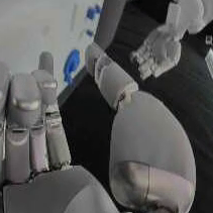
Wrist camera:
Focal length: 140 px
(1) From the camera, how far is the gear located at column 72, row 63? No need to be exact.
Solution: Close to 13 inches.
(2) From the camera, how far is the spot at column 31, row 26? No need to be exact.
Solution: Close to 6 inches.
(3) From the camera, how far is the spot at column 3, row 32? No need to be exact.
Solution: Close to 4 inches.
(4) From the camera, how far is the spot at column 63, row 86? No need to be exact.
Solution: Close to 15 inches.
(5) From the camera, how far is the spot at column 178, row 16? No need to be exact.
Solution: Close to 13 inches.
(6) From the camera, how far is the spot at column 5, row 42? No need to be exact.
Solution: Close to 5 inches.
